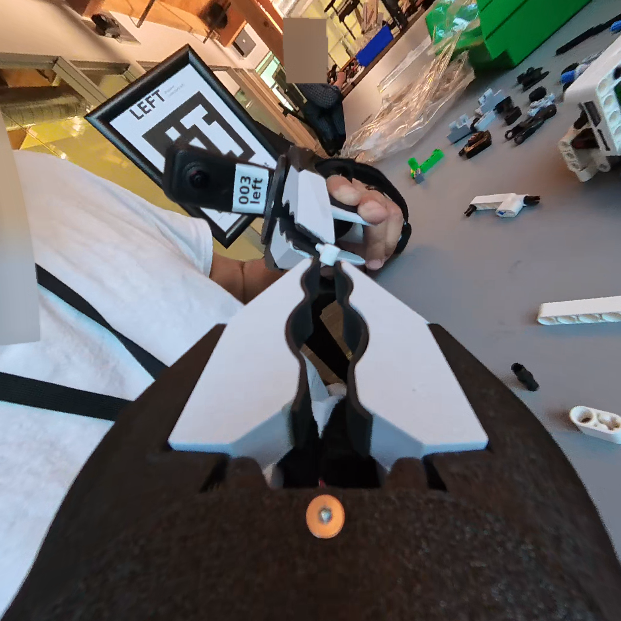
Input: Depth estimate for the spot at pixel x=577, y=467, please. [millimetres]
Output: 110 mm
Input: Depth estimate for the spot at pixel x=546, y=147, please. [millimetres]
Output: 227 mm
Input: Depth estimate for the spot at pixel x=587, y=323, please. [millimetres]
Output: 135 mm
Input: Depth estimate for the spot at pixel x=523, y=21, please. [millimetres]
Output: 327 mm
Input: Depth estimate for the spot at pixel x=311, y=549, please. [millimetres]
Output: 48 mm
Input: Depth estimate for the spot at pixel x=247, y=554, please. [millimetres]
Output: 48 mm
